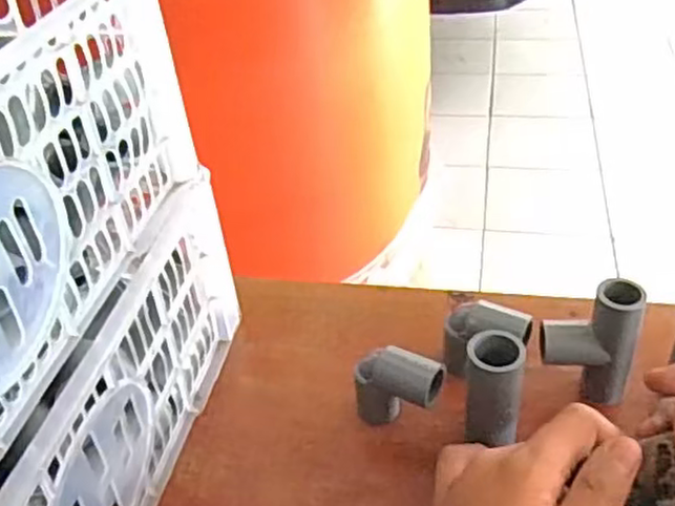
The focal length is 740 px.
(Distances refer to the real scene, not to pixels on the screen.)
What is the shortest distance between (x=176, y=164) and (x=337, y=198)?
2.004 feet

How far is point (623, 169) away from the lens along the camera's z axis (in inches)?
77.65

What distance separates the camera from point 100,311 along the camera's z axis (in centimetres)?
38.7

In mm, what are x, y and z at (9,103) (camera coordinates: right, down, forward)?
(-138, -63, 305)

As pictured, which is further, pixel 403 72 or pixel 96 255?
pixel 403 72

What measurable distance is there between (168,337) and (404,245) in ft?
2.610

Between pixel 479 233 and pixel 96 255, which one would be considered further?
pixel 479 233

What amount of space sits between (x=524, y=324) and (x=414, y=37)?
731 millimetres

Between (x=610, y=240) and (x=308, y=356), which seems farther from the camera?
(x=610, y=240)

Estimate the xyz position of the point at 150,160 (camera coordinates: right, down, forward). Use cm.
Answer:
(-11.1, -5.5, 43.3)

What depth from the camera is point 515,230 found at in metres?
1.820

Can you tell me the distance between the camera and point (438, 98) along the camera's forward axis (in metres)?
2.351

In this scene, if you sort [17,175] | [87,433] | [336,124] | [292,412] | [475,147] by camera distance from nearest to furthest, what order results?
[17,175]
[87,433]
[292,412]
[336,124]
[475,147]

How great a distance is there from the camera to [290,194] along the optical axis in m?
1.000

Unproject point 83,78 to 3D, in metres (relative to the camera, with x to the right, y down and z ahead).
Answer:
(-0.125, -0.086, 0.358)

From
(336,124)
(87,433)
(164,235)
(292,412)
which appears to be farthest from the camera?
(336,124)

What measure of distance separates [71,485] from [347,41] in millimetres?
746

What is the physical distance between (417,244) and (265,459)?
836 mm

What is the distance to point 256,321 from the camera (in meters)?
0.586

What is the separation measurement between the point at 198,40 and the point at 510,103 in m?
1.657

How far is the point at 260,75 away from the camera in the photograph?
90.8cm

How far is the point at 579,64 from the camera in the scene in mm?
2459

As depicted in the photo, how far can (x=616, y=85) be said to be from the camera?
2326 millimetres
